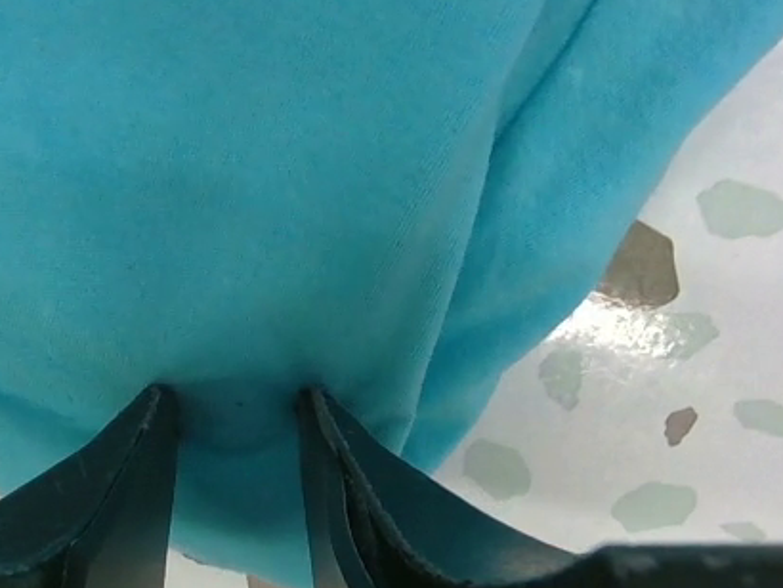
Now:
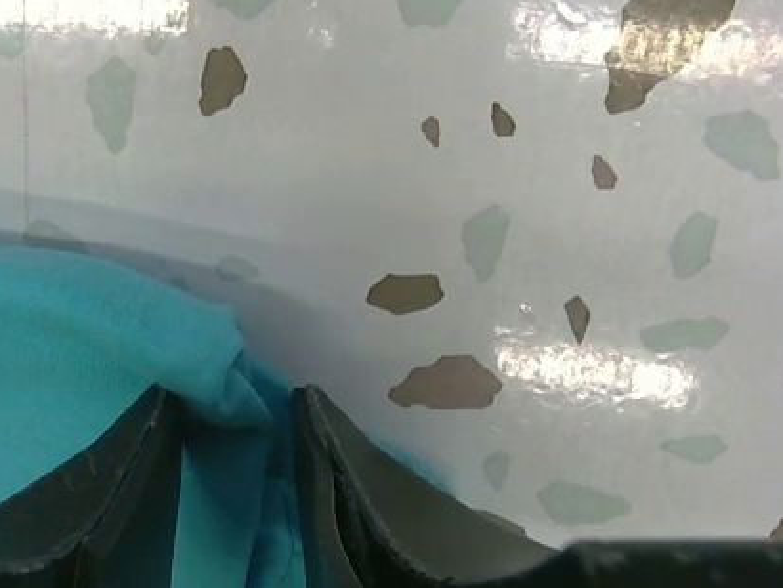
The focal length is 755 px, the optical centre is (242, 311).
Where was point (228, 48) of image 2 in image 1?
out of view
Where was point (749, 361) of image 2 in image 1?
out of view
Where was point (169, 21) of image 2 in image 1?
out of view
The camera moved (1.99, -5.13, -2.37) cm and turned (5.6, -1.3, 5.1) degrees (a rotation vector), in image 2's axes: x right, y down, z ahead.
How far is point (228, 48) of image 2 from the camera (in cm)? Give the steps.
In image 1: out of view, so can't triangulate
Depth by eye ≈ 13.5 cm
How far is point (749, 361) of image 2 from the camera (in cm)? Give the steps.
In image 1: out of view, so can't triangulate
Depth by eye ≈ 13.5 cm
